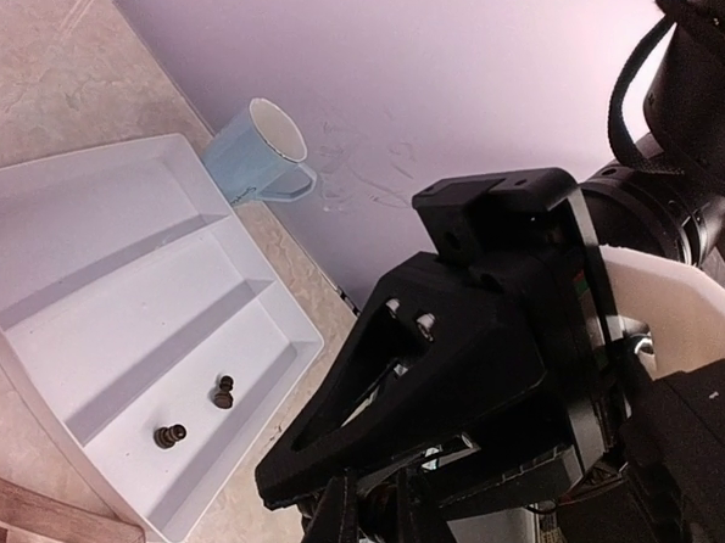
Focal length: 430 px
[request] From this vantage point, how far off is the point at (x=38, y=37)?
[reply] ~31 centimetres.
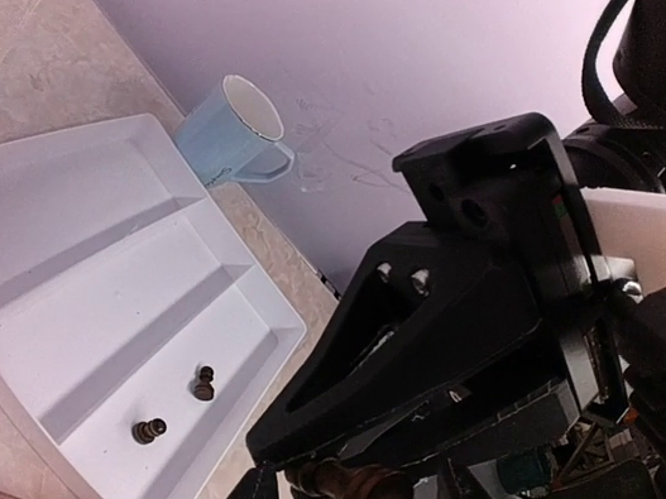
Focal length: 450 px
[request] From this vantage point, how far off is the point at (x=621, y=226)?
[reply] ~9 centimetres.
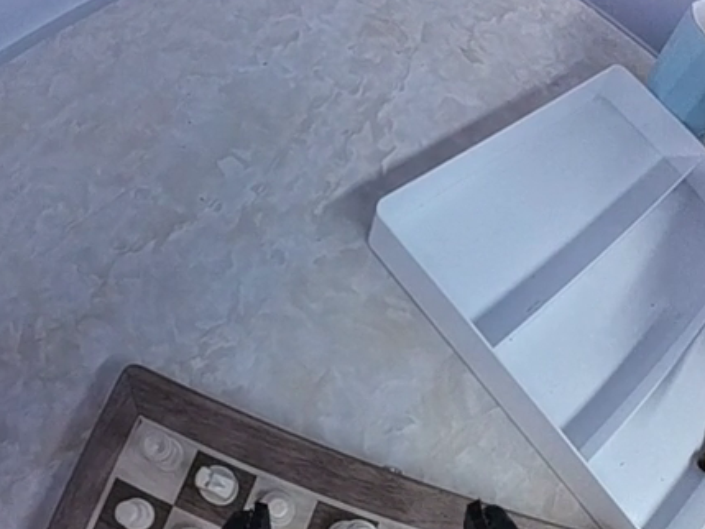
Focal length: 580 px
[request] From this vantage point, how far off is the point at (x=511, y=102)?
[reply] ~43 centimetres.
